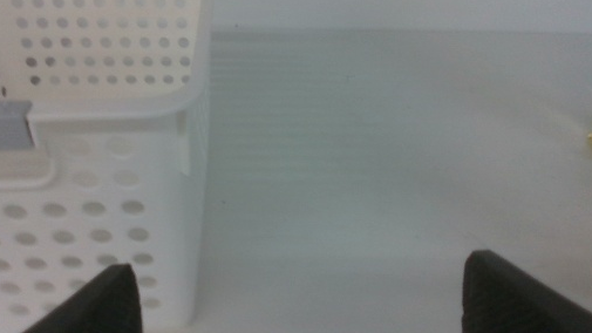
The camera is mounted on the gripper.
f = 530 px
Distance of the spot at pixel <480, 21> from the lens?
Approximately 0.612 meters.

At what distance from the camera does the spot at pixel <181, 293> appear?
Approximately 0.248 meters.

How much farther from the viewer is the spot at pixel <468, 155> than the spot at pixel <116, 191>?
Approximately 0.207 meters.

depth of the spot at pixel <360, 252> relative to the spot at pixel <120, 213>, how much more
Approximately 0.106 meters.

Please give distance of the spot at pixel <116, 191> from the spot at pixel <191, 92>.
Approximately 0.050 meters.

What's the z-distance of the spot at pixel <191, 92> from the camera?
Approximately 0.189 meters.

